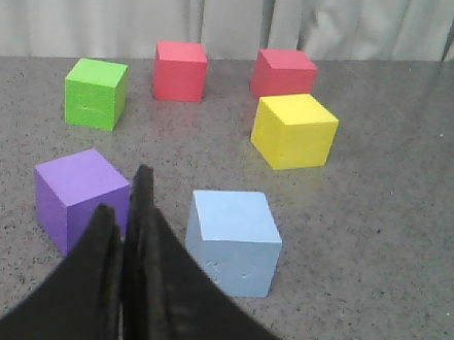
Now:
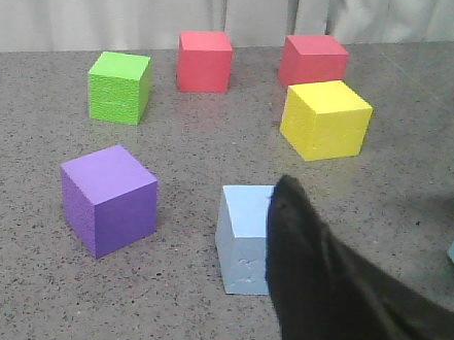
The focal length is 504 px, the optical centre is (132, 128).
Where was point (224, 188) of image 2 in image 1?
[195, 193]
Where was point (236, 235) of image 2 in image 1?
[204, 238]
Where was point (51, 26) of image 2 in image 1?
[30, 31]
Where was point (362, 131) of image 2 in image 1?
[329, 143]
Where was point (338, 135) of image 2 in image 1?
[305, 145]
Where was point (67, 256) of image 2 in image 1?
[38, 256]
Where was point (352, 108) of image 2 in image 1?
[319, 120]
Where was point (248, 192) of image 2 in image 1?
[218, 197]
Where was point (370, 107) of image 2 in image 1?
[336, 120]
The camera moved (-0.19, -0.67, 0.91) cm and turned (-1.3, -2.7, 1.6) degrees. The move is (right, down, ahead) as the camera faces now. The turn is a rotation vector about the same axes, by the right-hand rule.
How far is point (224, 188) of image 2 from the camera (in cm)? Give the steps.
Match in image 1: (195, 193)
Lens distortion: small
Without the rotation = (195, 193) rotated by (1.3, 2.7, -1.6) degrees = (221, 180)
Parallax in y = 180 - 188 = -8 px, too small to triangulate
Estimated depth ≈ 40.2 cm
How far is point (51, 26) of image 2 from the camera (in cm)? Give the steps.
Match in image 1: (30, 31)
Lens distortion: small
Without the rotation = (30, 31) rotated by (1.3, 2.7, -1.6) degrees = (51, 23)
Parallax in y = 23 - 26 = -3 px, too small to triangulate
Estimated depth ≈ 73.4 cm
